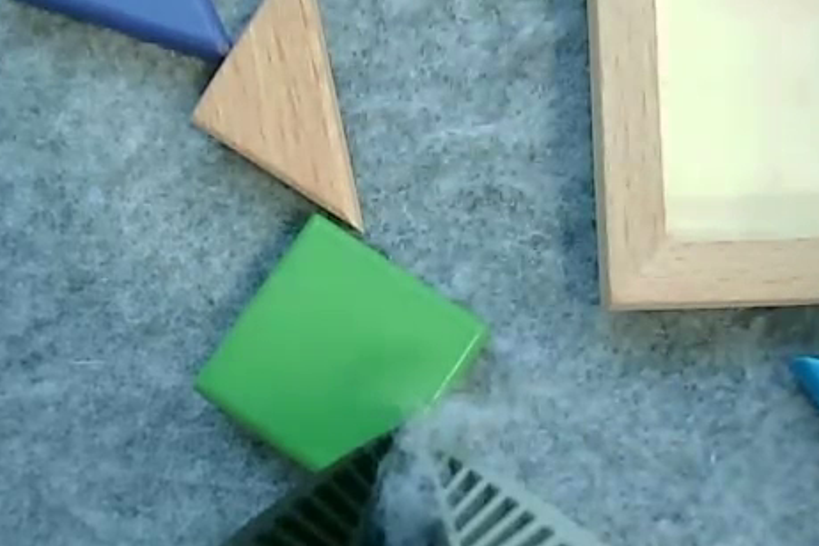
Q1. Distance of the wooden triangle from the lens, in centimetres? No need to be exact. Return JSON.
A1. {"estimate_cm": 13}

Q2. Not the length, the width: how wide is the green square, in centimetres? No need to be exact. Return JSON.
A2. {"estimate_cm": 3}

